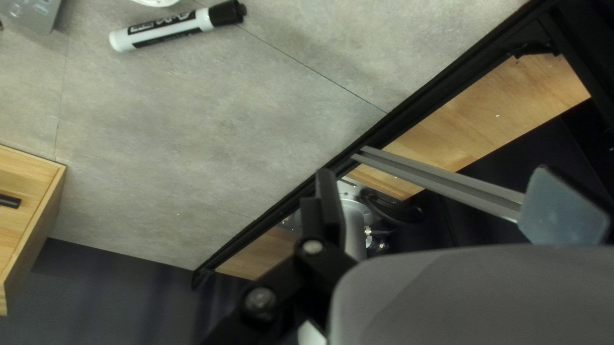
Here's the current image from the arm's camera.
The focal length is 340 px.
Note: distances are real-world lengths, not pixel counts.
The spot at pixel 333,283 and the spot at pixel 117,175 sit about 49.1 cm from each other.
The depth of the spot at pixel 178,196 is 53.5 cm.
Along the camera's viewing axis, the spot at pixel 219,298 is 83.2 cm out.
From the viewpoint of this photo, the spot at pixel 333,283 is 9.0 cm away.
